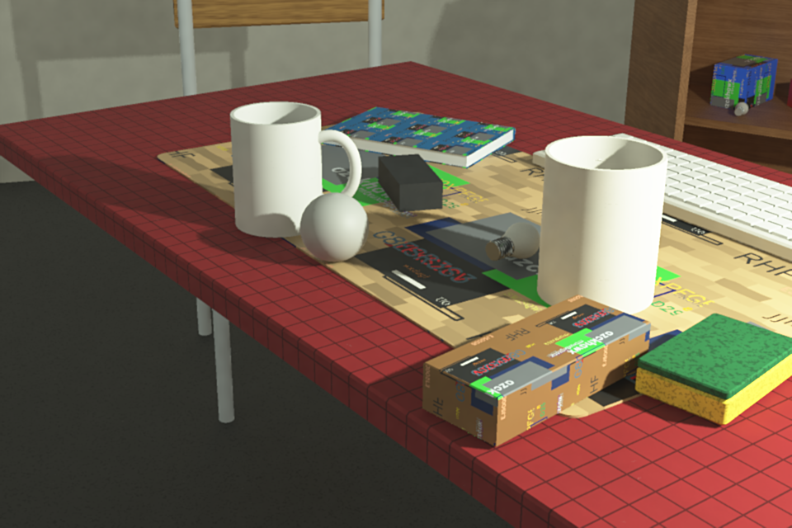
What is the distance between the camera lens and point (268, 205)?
97.5 centimetres

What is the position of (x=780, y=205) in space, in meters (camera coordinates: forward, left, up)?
(1.027, -0.349, 0.053)

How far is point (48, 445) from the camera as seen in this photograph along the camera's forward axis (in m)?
2.036

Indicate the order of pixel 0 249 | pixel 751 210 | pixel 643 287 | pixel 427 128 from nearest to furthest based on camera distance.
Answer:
pixel 643 287 → pixel 751 210 → pixel 427 128 → pixel 0 249

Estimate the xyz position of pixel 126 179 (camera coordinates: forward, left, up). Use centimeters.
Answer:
(113.6, 27.0, 8.5)

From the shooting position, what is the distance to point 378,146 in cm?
121.7

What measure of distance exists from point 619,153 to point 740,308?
0.149 m

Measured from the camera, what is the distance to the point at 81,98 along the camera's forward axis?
336.7 cm

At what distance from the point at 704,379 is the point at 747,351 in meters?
0.053

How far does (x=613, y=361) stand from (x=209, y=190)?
1.658 ft

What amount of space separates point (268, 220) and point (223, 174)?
187 millimetres

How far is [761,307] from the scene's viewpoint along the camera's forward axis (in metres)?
0.858

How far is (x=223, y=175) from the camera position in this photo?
3.756 ft

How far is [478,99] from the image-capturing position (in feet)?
4.739

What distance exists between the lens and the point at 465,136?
1.229 meters

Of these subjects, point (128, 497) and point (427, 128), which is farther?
point (128, 497)

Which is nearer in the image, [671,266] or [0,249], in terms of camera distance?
[671,266]

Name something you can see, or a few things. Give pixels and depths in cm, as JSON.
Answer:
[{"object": "sponge", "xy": [716, 368], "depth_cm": 71.4}, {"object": "box", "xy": [534, 368], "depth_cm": 69.3}]
